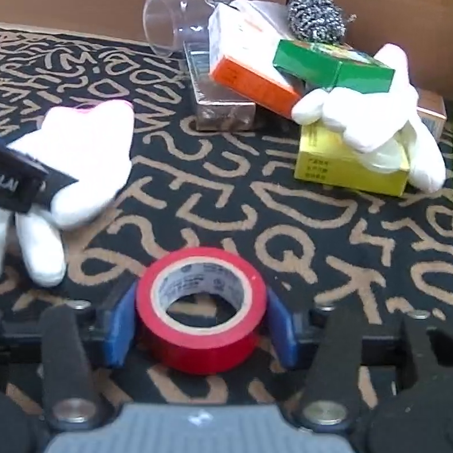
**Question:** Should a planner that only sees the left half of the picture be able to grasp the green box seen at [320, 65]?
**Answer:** No.

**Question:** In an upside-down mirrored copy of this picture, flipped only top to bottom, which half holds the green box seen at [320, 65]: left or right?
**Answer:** Right.

